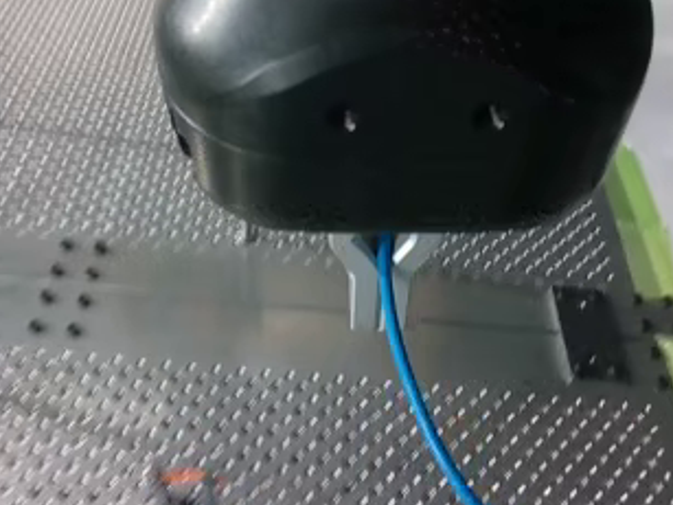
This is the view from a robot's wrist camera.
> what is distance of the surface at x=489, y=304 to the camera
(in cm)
61.2 centimetres
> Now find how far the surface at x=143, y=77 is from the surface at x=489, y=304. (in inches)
18.2 inches
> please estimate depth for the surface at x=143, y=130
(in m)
0.710 metres
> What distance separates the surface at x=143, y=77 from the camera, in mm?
765 millimetres
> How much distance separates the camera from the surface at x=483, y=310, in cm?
60.6 centimetres
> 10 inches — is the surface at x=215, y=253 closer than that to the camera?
Nope
